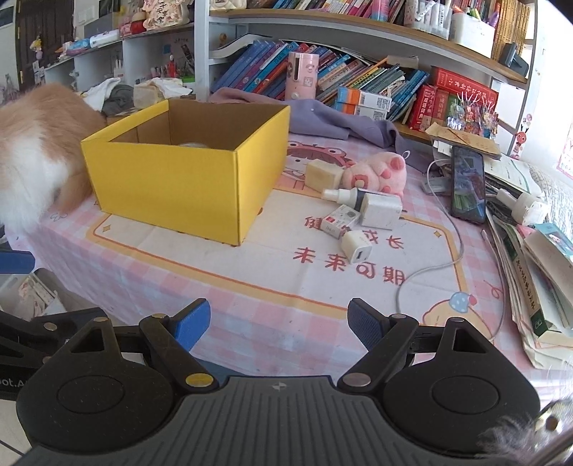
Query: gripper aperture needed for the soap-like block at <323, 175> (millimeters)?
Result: 57 mm
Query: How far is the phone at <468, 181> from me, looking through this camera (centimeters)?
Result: 40.0 cm
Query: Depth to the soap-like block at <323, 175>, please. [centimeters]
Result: 39.2 cm
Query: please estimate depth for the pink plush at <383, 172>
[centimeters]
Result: 36.8 cm
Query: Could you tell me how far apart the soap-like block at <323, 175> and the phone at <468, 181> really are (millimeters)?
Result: 290 mm
